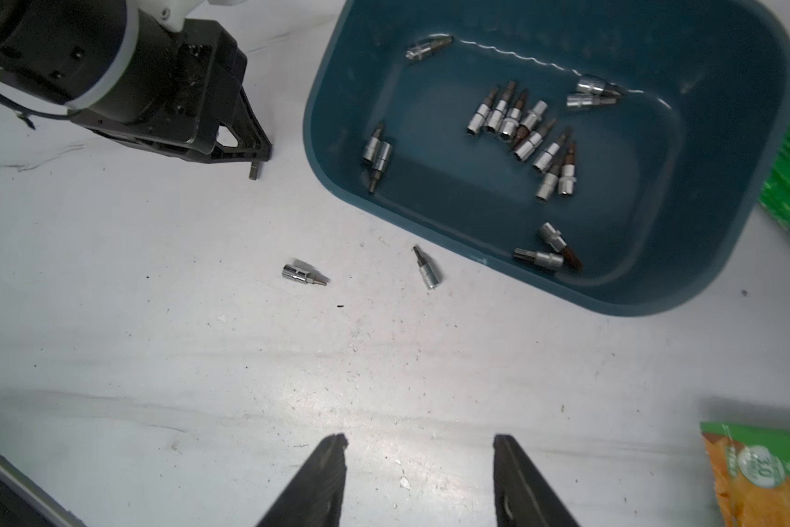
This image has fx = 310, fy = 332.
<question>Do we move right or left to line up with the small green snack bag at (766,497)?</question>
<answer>right</answer>
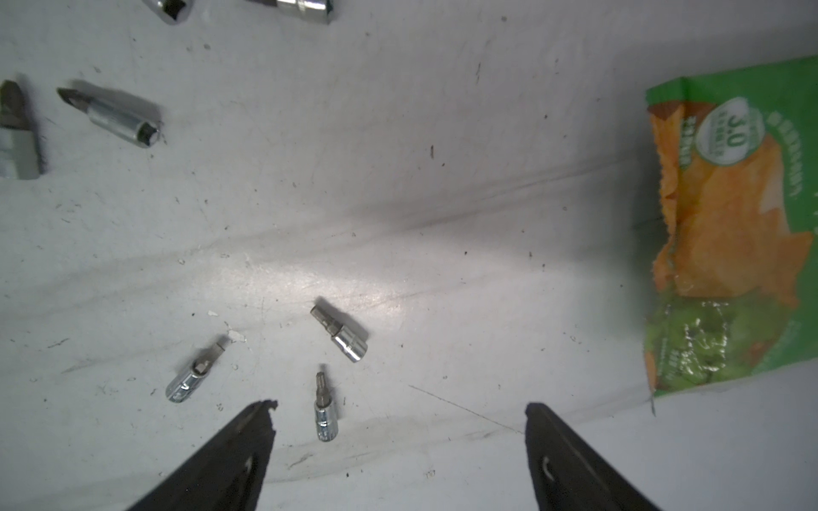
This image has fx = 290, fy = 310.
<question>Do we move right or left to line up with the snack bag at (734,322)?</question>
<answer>right</answer>
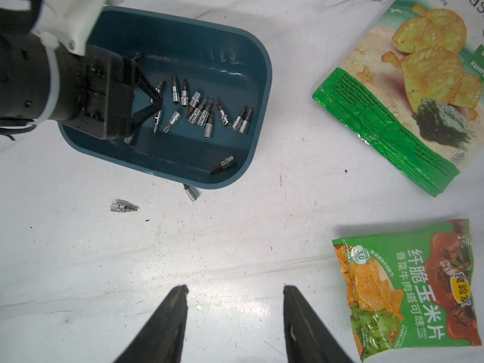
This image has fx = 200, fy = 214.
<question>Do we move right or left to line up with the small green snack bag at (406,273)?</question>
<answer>right</answer>
